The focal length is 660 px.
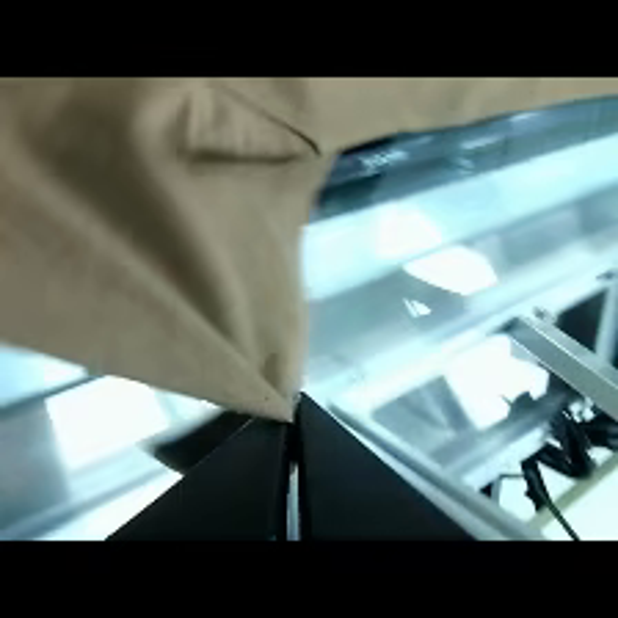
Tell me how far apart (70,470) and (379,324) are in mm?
176

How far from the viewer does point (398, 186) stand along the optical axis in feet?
1.10

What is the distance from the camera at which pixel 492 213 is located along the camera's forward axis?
38.4 cm

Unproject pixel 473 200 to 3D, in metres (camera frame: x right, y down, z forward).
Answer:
(0.103, -0.067, 0.370)

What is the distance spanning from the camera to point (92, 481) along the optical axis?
297 millimetres

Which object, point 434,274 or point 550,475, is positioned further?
point 550,475

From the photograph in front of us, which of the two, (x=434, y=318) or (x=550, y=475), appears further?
(x=550, y=475)

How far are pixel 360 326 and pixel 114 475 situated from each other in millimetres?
147

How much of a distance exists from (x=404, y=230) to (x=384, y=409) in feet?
0.38

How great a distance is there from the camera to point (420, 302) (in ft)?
1.24

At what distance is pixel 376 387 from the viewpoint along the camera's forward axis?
1.262 ft

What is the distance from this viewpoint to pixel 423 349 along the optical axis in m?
0.40

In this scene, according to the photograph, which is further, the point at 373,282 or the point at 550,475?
the point at 550,475

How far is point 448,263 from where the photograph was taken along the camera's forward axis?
379 millimetres

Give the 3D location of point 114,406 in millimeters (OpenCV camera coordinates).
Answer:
(-76, 38, 290)

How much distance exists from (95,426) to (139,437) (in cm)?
2.3

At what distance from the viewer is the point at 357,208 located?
324 millimetres

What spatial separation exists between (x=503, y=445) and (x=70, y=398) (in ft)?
1.13

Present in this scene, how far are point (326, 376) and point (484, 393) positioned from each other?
154 millimetres

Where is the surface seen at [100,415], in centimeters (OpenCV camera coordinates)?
(-8.2, 4.2, 28.8)

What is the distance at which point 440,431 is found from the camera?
44.8cm
